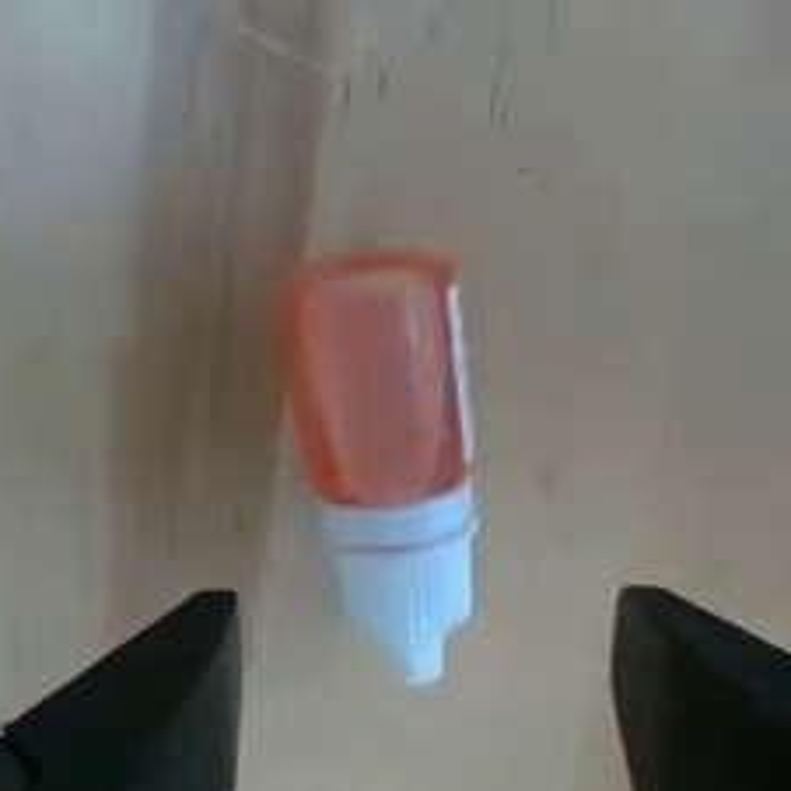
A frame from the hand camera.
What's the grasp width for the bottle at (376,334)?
1.8 centimetres
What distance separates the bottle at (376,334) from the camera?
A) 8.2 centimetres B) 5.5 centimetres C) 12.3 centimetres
C
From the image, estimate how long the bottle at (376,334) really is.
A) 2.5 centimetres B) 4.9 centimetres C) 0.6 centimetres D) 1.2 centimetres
B
